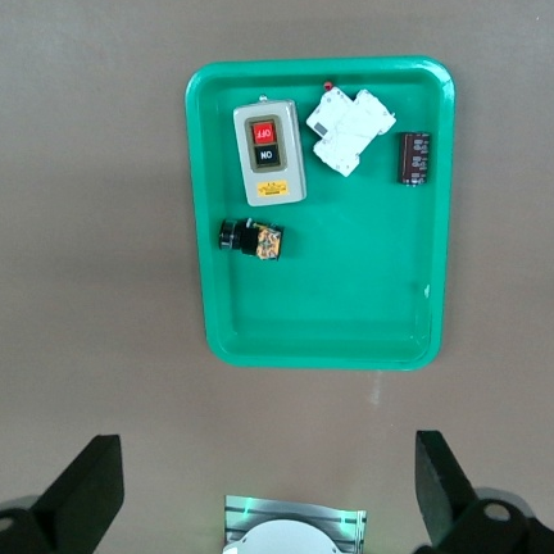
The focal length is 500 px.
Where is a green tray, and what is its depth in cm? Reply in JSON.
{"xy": [323, 313], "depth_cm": 57.8}
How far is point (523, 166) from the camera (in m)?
0.51
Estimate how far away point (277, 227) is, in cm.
54.6
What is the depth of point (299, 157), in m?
0.48
